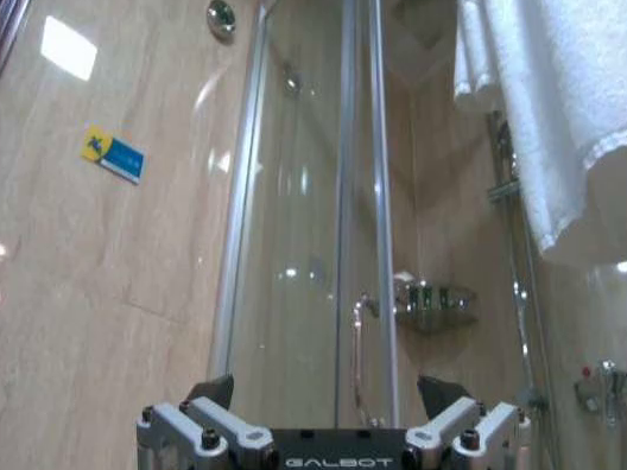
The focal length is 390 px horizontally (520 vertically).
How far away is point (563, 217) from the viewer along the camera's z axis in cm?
45.6

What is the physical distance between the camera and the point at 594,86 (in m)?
0.40

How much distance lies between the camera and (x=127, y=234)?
81.7 centimetres

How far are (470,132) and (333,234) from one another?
106.1cm

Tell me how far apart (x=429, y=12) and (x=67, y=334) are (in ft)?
4.10

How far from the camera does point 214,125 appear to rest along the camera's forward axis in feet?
3.44

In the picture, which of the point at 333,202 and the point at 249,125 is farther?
the point at 249,125

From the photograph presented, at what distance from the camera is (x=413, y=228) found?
1590mm

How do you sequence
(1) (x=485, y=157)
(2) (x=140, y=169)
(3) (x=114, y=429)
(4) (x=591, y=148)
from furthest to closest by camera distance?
(1) (x=485, y=157), (2) (x=140, y=169), (3) (x=114, y=429), (4) (x=591, y=148)

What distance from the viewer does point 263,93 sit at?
1.16 meters

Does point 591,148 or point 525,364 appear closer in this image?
point 591,148

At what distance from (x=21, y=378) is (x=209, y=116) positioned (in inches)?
24.69

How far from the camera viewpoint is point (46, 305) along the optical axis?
68.1 cm

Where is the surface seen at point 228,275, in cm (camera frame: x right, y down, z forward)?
(-20.5, 7.5, 93.1)

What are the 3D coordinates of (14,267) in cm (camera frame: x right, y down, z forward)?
(-52.6, 4.3, 66.6)

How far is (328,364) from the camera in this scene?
1.981 ft

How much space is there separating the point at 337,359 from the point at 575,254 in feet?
1.08

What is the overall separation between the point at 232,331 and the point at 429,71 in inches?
52.87

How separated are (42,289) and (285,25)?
88.2 centimetres

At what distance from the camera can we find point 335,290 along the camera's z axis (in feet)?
2.07

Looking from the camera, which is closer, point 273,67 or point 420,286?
point 273,67

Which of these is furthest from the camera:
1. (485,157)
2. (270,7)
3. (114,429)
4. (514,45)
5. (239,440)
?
(485,157)

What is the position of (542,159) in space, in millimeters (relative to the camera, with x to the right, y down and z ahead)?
(284, -70, 485)
